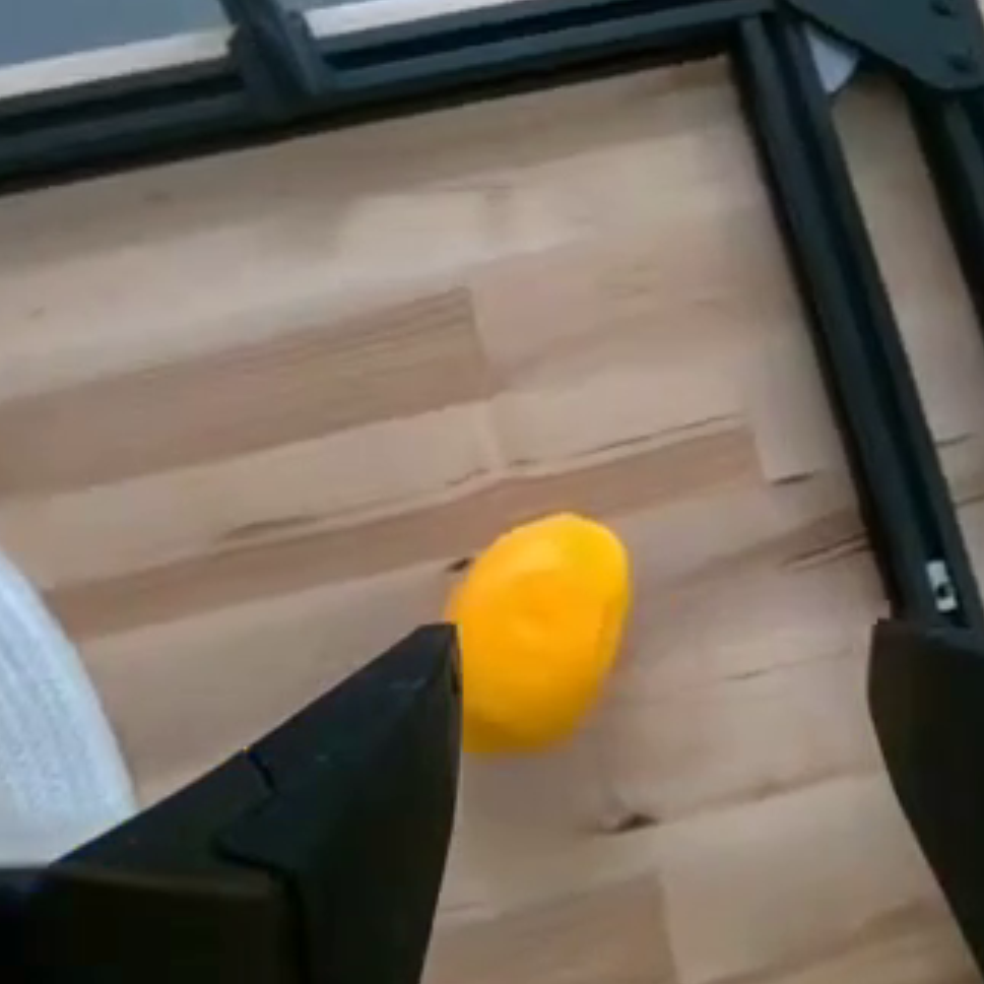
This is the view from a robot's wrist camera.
In the photo, does the yellow lemon at pixel column 537, row 610 appear to the left of the hand? Write 1 for yes and 0 for no. -> 1
If the hand keeps moving straight where it points, how far until the fingertips are level with the yellow lemon at pixel column 537, row 610? -> 0.129 m.
